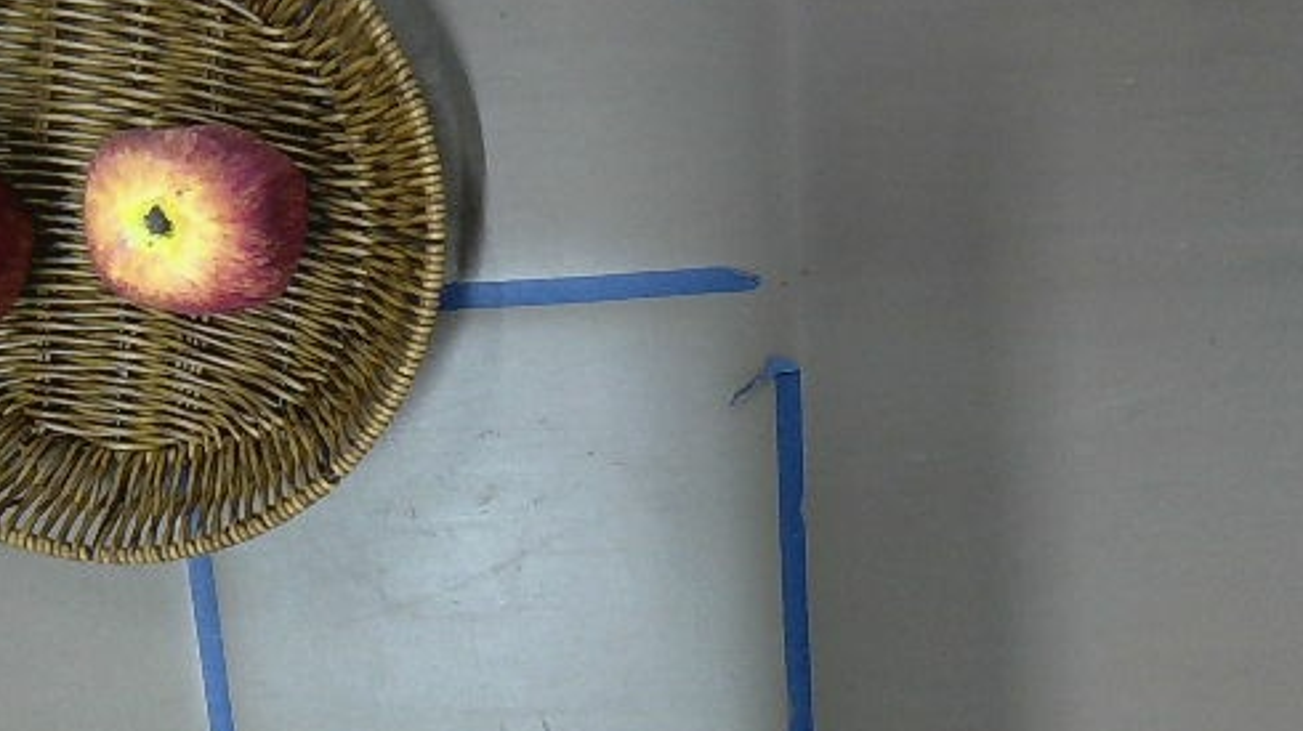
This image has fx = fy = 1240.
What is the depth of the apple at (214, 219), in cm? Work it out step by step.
Actual size ≈ 7.0 cm
Opposite edges: (83, 219), (307, 219)
Size in pixels = 307 - 83 = 224 px
Distance from the camera = focal length · actual size / size in pixels = 1240 · 7.0 / 224 = 38.8 cm
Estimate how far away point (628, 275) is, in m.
0.467
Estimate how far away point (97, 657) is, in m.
0.509
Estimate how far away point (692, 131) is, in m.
0.456
